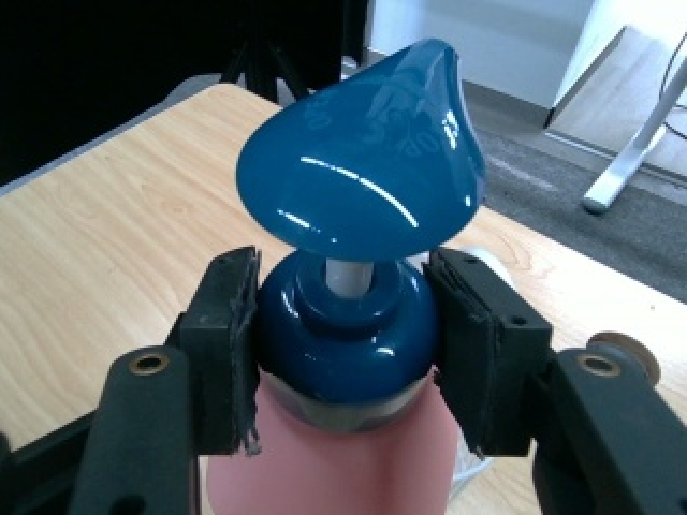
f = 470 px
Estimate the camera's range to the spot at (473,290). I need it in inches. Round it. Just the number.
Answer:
3
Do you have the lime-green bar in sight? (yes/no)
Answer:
no
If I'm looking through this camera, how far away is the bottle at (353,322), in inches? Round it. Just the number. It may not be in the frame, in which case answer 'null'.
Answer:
3
